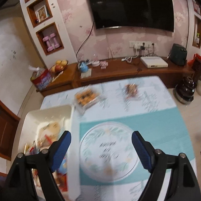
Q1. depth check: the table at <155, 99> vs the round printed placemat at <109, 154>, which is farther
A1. The table.

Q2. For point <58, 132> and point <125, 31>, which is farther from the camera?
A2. Point <125, 31>.

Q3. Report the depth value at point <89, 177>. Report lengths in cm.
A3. 21.6 cm.

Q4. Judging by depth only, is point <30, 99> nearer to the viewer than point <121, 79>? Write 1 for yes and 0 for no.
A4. 0

